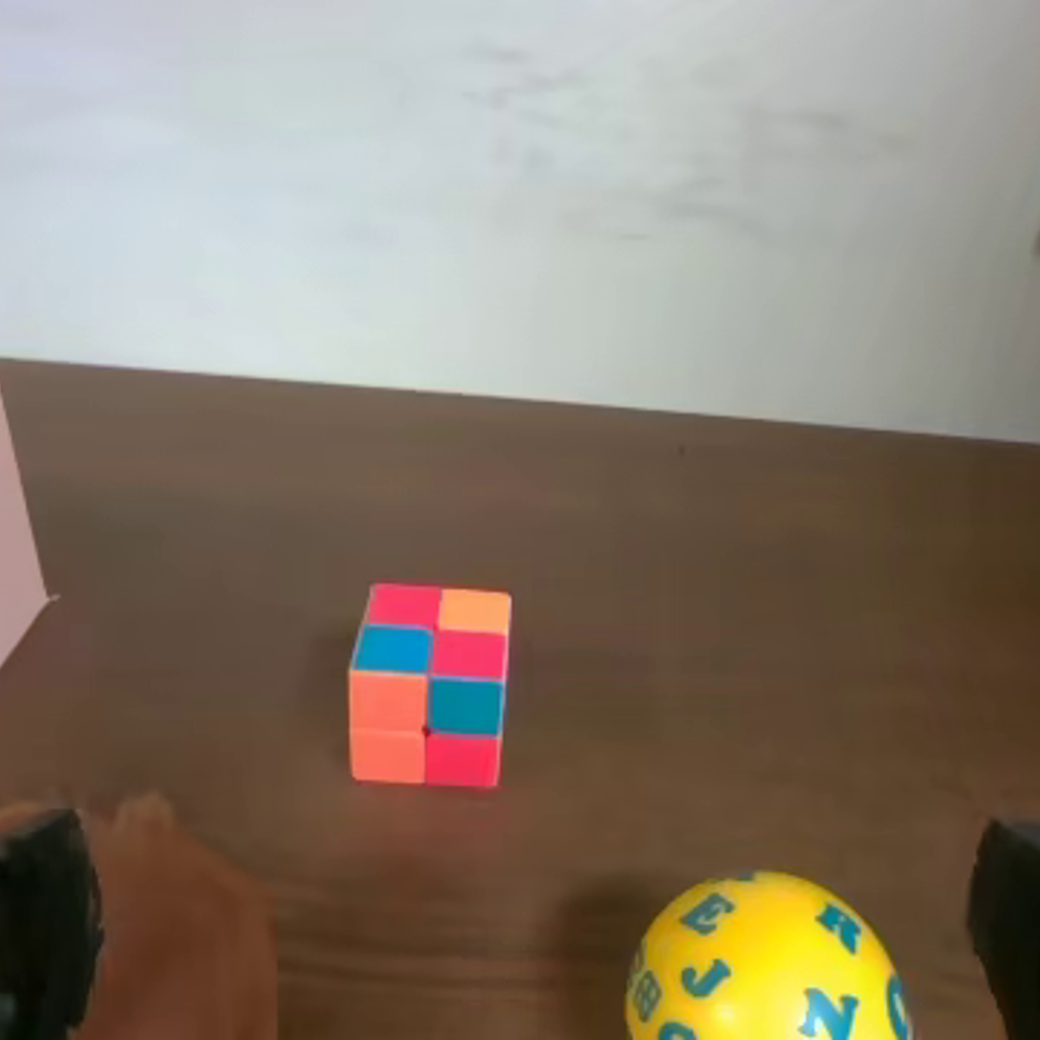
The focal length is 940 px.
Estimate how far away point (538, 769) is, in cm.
33.9
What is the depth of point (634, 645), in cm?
40.8
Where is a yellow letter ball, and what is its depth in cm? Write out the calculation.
Pixel: (764, 966)
Opposite edges: (637, 956), (885, 956)
Size in the image = 885 - 637 = 248 px
True size ≈ 5.7 cm
Distance from the camera = focal length × true size / size in the image = 940 × 5.7 / 248 = 21.6 cm
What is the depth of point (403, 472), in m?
0.524
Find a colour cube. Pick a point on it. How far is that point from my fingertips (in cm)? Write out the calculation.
Where the fingertips would meet: at (544, 860), depth ≈ 9.5 cm
Colour cube: at (429, 663), depth ≈ 30.8 cm
Ahead = object depth - fingertip depth = 30.8 - 9.5 = 21.3 cm
Right of the fingertips ≈ -3.8 cm
Down from the fingertips ≈ 1.3 cm
Total distance = √(ahead² + right² + down²) = √(21.3² + (-3.8)² + 1.3²) = 21.7 cm
